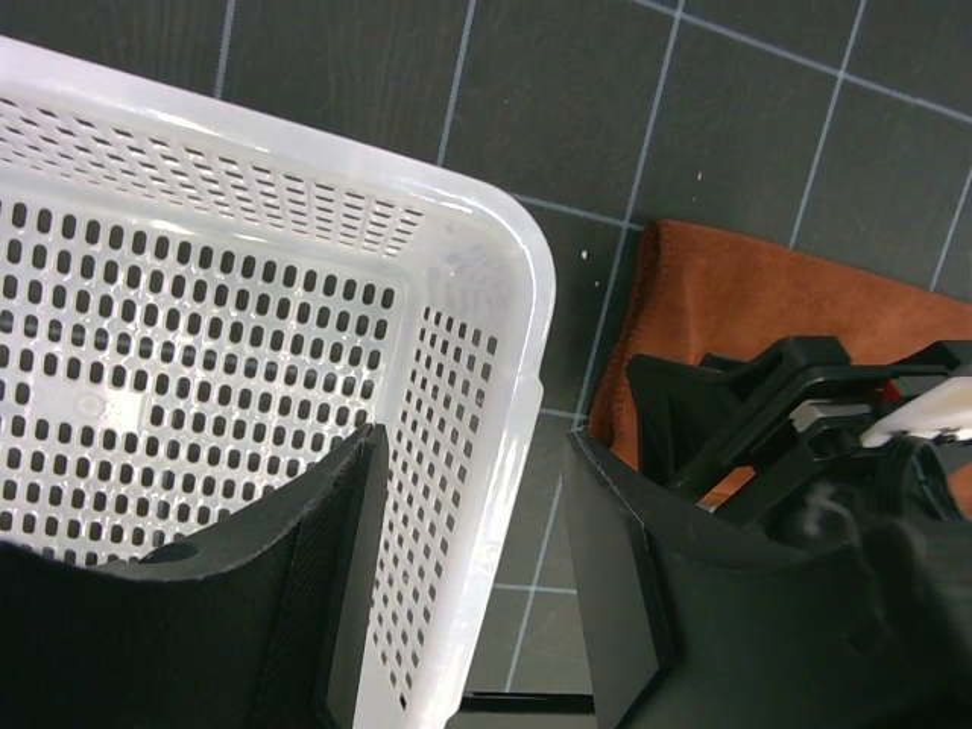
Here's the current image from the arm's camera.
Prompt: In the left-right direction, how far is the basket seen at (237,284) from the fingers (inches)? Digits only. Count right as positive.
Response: -4.4

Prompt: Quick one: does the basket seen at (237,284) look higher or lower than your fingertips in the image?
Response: higher

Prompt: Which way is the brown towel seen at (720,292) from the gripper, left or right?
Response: right

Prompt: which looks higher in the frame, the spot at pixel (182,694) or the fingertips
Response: the fingertips

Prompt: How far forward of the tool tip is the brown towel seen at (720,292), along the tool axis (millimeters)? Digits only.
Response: 155

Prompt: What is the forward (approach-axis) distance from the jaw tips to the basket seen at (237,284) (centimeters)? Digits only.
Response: 12.8

